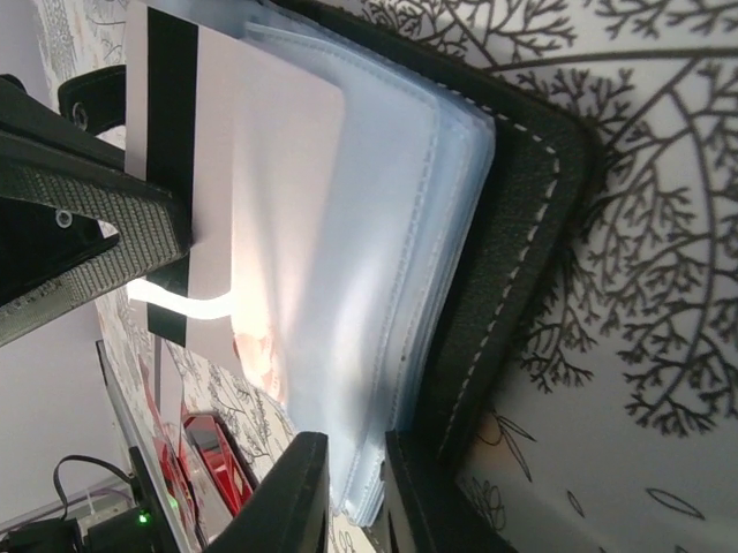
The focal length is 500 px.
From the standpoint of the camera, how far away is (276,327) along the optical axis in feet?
0.355

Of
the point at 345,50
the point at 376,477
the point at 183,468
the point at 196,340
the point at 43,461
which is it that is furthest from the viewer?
the point at 43,461

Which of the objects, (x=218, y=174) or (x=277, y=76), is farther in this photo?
(x=218, y=174)

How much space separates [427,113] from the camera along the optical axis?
65mm

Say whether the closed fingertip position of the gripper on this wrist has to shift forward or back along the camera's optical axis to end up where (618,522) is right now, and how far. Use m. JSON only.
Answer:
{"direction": "back", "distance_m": 0.031}

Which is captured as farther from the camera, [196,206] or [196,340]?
[196,340]

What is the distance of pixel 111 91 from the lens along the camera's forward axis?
0.144 meters

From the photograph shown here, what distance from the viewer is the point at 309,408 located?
0.108m

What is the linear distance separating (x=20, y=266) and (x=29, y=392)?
2.259ft

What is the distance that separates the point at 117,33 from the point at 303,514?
9.28 inches

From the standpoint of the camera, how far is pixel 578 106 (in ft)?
0.185

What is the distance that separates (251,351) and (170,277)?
0.031 metres

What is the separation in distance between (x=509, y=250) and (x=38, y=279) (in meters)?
0.120

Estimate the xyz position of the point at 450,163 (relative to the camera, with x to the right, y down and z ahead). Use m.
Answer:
(0.010, -0.015, 0.064)

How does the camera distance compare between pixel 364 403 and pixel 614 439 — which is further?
pixel 364 403

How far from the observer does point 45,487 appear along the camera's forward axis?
0.759 m

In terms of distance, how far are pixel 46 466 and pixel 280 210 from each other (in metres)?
0.867

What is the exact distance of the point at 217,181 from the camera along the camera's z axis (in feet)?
0.352

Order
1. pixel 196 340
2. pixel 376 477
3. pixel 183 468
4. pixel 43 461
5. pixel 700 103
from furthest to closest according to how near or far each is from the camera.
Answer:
pixel 43 461, pixel 183 468, pixel 196 340, pixel 376 477, pixel 700 103

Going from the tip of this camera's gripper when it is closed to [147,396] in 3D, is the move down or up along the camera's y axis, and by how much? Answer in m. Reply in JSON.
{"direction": "down", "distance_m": 0.067}

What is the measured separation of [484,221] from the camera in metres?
0.066

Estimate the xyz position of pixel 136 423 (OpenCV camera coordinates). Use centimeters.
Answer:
(-26.0, 16.4, 54.1)

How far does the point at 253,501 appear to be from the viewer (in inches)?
2.55

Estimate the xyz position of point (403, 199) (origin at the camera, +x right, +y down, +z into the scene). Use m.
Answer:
(0.005, -0.011, 0.072)

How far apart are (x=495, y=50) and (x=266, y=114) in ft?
0.143

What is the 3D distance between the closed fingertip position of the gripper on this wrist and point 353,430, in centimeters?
0.6

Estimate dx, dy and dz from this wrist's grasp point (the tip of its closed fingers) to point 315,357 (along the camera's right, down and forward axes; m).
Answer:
(-0.010, -0.018, 0.005)
